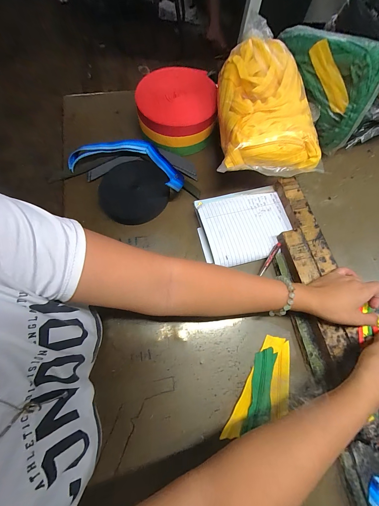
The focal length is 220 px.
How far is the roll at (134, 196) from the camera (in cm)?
46.3
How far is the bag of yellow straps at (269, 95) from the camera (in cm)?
40.7
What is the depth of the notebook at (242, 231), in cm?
44.5
